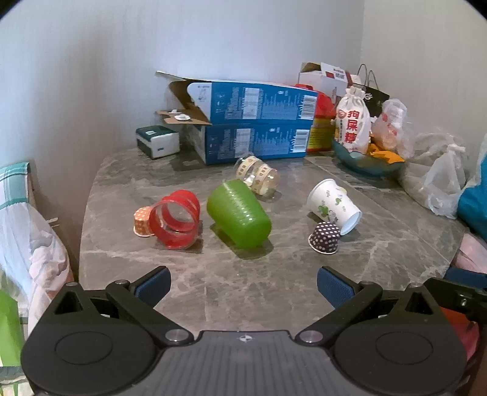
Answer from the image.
Question: What is the longest measurement of the green plastic cup at <232, 205>?
Options: 10 centimetres | 47 centimetres | 21 centimetres | 102 centimetres
Answer: 10 centimetres

Question: Estimate depth: the dark dotted cup at <323, 239>.
Options: 19 centimetres | 31 centimetres | 7 centimetres | 12 centimetres
Answer: 31 centimetres

Question: How wide is the green plastic cup at <232, 205> where the fingers would close on it?
Options: 3 centimetres | 6 centimetres
Answer: 6 centimetres

Question: How far is the green plastic cup at <232, 205> from me, looking through this camera?
Options: 59 centimetres | 30 centimetres | 15 centimetres | 7 centimetres
Answer: 30 centimetres

